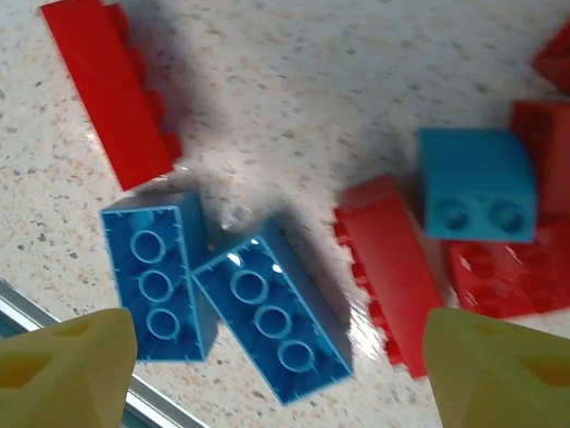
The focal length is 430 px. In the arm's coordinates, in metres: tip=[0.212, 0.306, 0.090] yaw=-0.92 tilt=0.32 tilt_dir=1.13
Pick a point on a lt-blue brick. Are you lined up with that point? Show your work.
Lt-blue brick: at (256, 284)
Going straight down, the gripper lands at: (306, 224)
Error right in the picture ≈ -0.018 m
Error up in the picture ≈ -0.018 m
Picture right, in the arm's axes = (cos(yaw), sin(yaw)) = (cos(-0.92), sin(-0.92)) = (0.606, -0.796)
Picture up, in the arm's axes = (-sin(yaw), cos(yaw)) = (0.796, 0.606)
Move = error right * picture right + error up * picture up = -0.018 * (0.606, -0.796) + (-0.018) * (0.796, 0.606) = (-0.025, 0.003) m
Target = tip + move = (0.212, 0.306) + (-0.025, 0.003) = (0.187, 0.309) m
Length of the move = sqrt((-0.025)^2 + 0.003^2) = 0.025 m
Lined up (within 0.02 m)? 0.025 >= 0.02, so no
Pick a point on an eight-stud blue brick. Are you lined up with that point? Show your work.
Eight-stud blue brick: at (155, 233)
Going straight down, the gripper lands at: (306, 224)
Error right in the picture ≈ -0.054 m
Error up in the picture ≈ 0.002 m
Picture right, in the arm's axes = (cos(yaw), sin(yaw)) = (cos(-0.92), sin(-0.92)) = (0.606, -0.796)
Picture up, in the arm's axes = (-sin(yaw), cos(yaw)) = (0.796, 0.606)
Move = error right * picture right + error up * picture up = -0.054 * (0.606, -0.796) + 0.002 * (0.796, 0.606) = (-0.031, 0.044) m
Target = tip + move = (0.212, 0.306) + (-0.031, 0.044) = (0.181, 0.350) m
Length of the move = sqrt((-0.031)^2 + 0.044^2) = 0.054 m
Lined up (within 0.02 m)? 0.054 >= 0.02, so no
